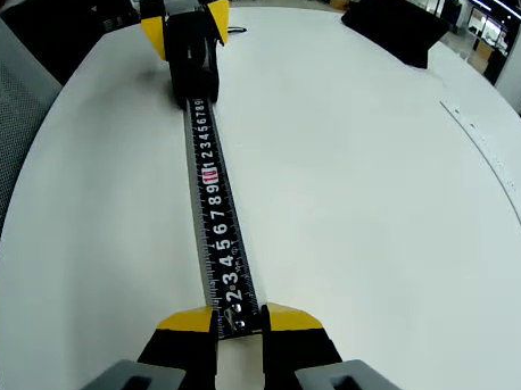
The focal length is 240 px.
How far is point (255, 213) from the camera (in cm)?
16.0
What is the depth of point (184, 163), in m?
0.186
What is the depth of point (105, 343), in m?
0.112
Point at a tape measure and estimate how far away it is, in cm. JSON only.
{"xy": [222, 256], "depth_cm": 13.4}
